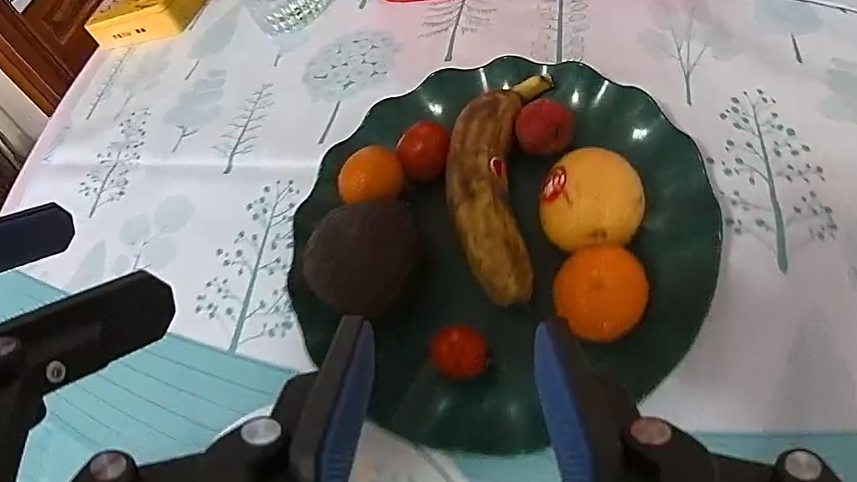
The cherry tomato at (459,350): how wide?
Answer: 3.0 cm
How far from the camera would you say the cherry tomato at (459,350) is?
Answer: 24.6 cm
